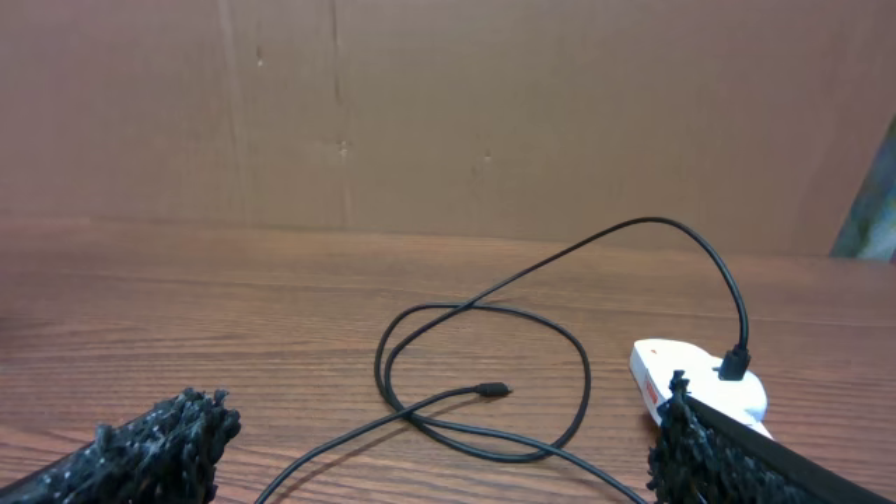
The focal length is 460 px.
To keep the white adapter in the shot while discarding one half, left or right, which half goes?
left
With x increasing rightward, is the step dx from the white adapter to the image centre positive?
no
